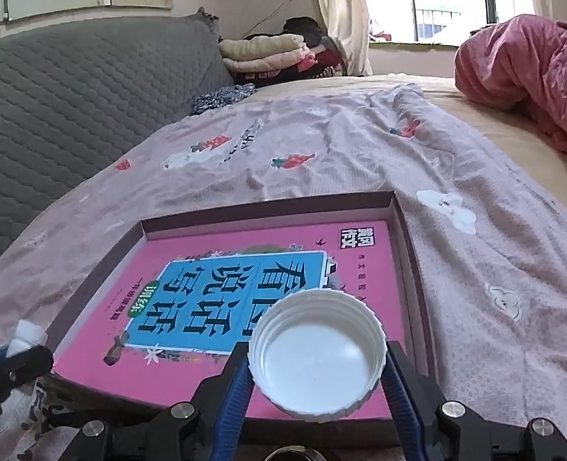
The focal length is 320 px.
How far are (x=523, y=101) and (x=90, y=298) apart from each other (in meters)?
1.009

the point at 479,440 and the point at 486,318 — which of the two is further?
the point at 486,318

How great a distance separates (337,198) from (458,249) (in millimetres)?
126

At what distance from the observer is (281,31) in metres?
2.358

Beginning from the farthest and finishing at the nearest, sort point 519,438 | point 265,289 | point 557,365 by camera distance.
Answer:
point 265,289, point 557,365, point 519,438

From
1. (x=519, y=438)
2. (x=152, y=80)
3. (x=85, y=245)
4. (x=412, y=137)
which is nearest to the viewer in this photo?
(x=519, y=438)

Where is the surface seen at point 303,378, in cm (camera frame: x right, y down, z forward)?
(0.6, 5.2, 10.2)

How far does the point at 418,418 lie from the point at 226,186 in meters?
0.436

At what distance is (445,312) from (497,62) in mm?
729

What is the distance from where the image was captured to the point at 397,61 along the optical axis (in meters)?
2.380

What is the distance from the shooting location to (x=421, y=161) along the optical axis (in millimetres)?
435

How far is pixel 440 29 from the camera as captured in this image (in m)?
2.602

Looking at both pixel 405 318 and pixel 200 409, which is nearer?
pixel 200 409

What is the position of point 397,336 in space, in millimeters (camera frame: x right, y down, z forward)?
(71, 65, 178)

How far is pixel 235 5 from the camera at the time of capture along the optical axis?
7.250ft

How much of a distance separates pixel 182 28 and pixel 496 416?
70.97 inches

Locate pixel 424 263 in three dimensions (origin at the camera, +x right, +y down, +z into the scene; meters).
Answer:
(0.117, 0.025, 0.242)

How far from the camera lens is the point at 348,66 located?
224.5 centimetres

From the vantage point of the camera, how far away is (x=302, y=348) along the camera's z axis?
0.111 meters

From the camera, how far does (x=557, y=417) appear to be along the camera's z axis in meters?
0.098

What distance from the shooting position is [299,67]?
171.2 cm

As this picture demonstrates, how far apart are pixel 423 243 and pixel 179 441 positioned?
10.28 inches

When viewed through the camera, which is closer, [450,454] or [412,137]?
[450,454]
